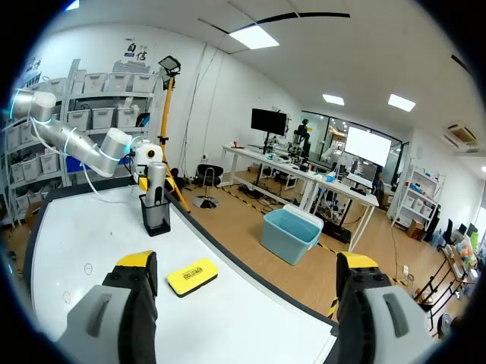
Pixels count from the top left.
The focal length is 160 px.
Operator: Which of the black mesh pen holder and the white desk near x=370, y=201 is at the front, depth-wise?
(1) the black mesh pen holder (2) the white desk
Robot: 1
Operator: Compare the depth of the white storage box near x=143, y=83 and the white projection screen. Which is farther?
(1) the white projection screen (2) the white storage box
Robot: 1
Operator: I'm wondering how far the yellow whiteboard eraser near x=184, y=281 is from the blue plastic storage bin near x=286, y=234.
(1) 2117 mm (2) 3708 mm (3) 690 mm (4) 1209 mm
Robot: 4
